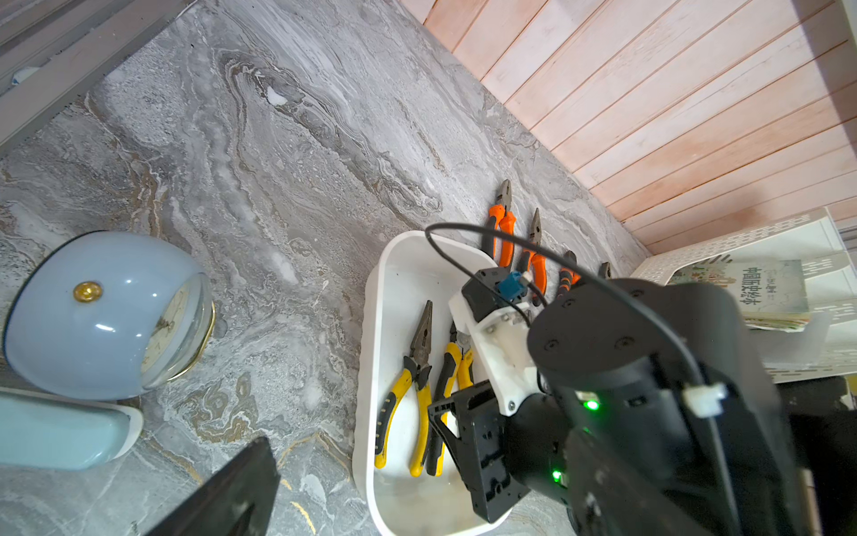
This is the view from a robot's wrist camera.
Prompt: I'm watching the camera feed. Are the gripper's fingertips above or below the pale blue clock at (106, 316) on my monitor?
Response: Below.

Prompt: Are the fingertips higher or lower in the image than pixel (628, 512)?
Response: Higher.

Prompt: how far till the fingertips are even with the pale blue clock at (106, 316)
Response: About 2.2 inches.

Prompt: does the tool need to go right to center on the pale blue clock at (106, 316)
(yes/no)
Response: No.

